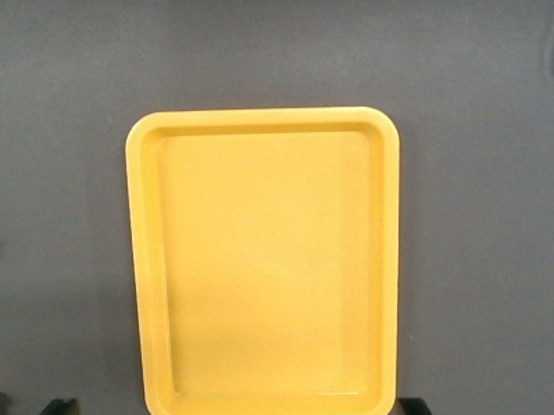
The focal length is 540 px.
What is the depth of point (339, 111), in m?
0.52
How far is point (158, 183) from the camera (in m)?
0.56
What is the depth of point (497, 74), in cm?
52.8
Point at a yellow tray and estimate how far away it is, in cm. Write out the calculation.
Position in the image: (264, 211)
Edge pixels: (135, 270), (396, 266)
Size in the image = sqrt((396 - 135)^2 + (270 - 266)^2) = 261 px
Physical size: about 26.3 cm
Depth = focal length * physical size / size in the image = 540 * 26.3 / 261 = 54.4 cm
